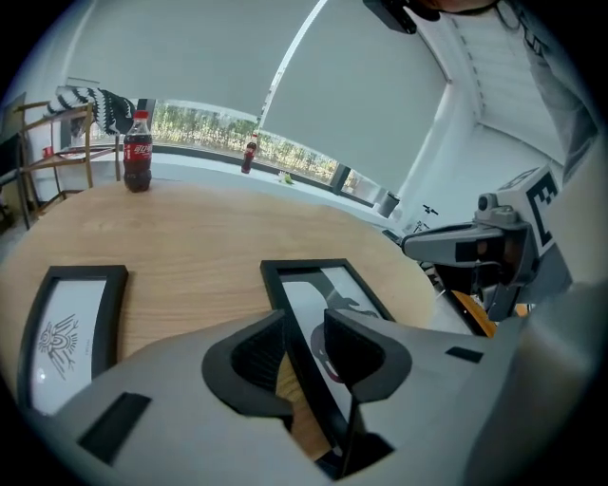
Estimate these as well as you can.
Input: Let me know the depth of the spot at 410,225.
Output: approx. 78.8in
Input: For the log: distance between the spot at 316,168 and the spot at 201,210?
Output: approx. 50.8in
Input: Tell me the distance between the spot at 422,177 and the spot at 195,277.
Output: approx. 90.5in
